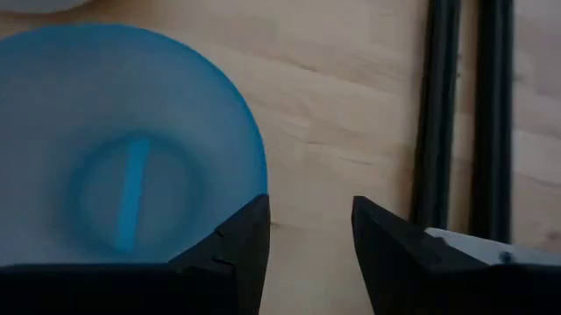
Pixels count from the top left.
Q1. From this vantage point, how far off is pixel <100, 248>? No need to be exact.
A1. 199 mm.

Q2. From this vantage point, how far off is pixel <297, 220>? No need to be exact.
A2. 230 mm.

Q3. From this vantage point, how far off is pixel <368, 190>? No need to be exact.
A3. 244 mm.

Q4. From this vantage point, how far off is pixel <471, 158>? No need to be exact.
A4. 262 mm.

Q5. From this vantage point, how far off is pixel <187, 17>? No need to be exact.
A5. 249 mm.

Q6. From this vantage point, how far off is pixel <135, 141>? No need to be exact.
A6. 215 mm.

